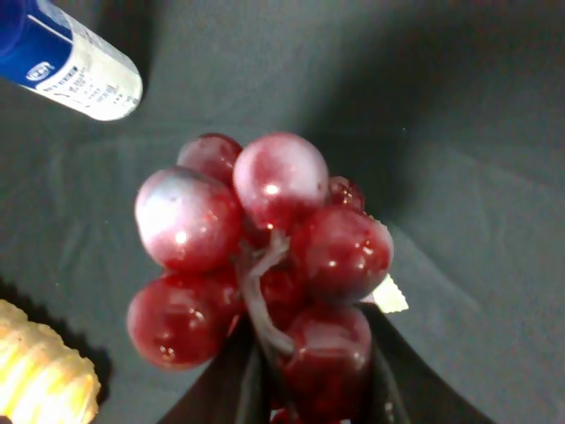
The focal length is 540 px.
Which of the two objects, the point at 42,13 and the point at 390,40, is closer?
the point at 42,13

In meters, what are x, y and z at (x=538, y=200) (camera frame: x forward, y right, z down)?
(0.363, 0.172, -0.006)

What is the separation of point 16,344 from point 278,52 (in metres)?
0.264

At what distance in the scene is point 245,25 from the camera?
0.374m

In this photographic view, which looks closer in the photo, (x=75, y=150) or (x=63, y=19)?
(x=63, y=19)

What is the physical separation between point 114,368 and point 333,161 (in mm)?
222

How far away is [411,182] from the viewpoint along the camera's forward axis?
1.223ft

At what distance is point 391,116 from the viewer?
1.215 feet

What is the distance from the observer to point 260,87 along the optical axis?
37.0cm

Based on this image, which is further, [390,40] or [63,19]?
[390,40]

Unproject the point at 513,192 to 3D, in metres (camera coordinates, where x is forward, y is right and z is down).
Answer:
(0.365, 0.156, -0.012)

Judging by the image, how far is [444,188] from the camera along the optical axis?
0.371 m

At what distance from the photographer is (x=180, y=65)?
14.57 inches

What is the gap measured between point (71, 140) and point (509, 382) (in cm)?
34.3

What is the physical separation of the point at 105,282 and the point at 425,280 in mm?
232

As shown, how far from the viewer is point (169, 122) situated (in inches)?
14.58

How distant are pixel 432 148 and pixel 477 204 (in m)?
0.049

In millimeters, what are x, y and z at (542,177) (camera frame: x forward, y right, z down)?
(363, 174, -22)

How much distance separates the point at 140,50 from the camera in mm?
372

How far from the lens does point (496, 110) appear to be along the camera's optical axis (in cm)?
36.4

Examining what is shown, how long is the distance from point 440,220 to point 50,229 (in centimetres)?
27.5
